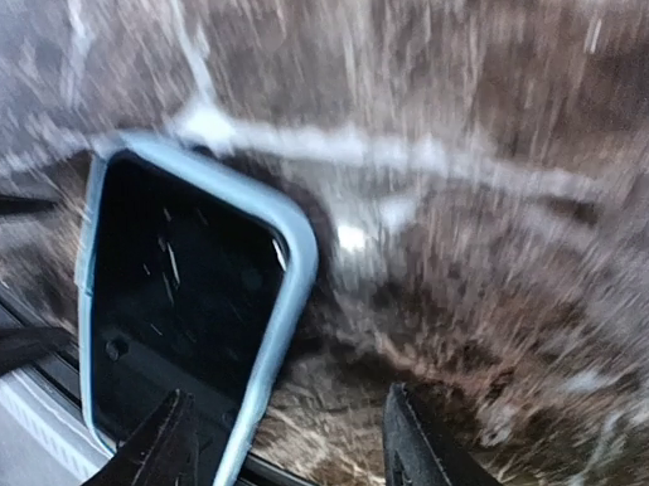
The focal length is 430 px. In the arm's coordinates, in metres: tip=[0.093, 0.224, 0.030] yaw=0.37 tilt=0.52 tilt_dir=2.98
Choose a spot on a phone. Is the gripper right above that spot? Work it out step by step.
Phone: at (198, 261)
Going straight down, the gripper lands at: (329, 363)
Error right in the image ~ -0.032 m
Error up in the image ~ 0.030 m
Image right, in the arm's axes = (cos(yaw), sin(yaw)) = (cos(0.37), sin(0.37)) = (0.932, 0.362)
Image up, in the arm's axes = (-sin(yaw), cos(yaw)) = (-0.362, 0.932)
Move = error right * image right + error up * image up = -0.032 * (0.932, 0.362) + 0.030 * (-0.362, 0.932) = (-0.041, 0.016) m
New position = tip + move = (0.093, 0.224) + (-0.041, 0.016) = (0.052, 0.240) m
Distance to move = sqrt((-0.041)**2 + 0.016**2) = 0.044 m
Lined up (within 0.02 m)? 0.044 >= 0.02, so no
